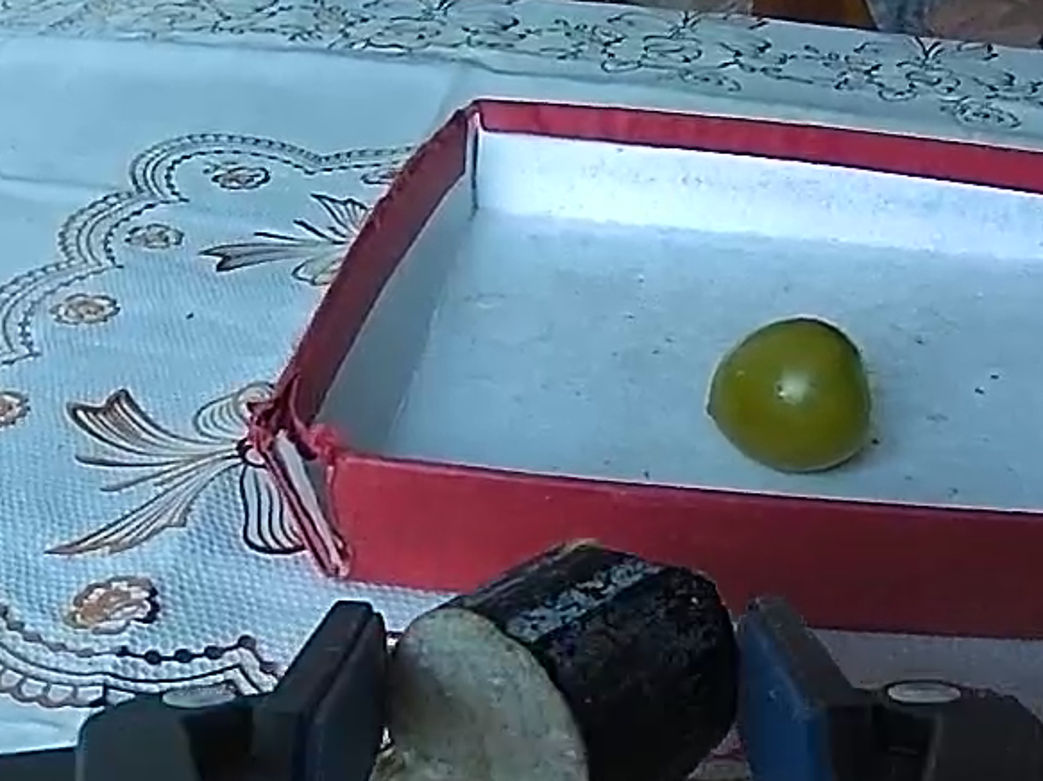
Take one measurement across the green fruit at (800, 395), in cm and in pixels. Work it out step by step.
Physical size ≈ 3.3 cm
Edge pixels: (712, 418), (867, 379)
Size in pixels = √((867 − 712)² + (418 − 379)²) = 160 px
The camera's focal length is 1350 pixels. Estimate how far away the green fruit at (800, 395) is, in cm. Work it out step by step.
Depth = focal length × physical size ÷ size in pixels = 1350 × 3.3 ÷ 160 = 27.8 cm
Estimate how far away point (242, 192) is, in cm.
41.6
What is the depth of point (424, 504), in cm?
22.6
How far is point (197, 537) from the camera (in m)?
0.250
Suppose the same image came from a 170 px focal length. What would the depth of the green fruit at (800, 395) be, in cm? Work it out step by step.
Depth = focal length × physical size ÷ size in pixels = 170 × 3.3 ÷ 160 = 3.5 cm
